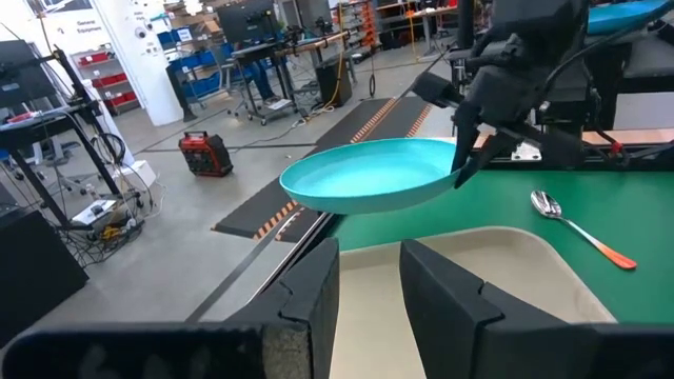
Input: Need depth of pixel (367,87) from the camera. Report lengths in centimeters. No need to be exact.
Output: About 502 cm.
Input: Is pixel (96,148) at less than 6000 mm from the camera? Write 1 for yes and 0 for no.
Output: 1
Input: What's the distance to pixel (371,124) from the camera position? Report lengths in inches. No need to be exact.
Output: 144 in or so.
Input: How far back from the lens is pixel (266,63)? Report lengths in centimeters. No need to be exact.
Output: Approximately 489 cm.
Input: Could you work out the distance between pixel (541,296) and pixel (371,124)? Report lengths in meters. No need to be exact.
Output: About 3.39 m, straight-line.
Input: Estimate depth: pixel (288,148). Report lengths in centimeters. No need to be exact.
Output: Pixel (288,148) sits about 368 cm away.
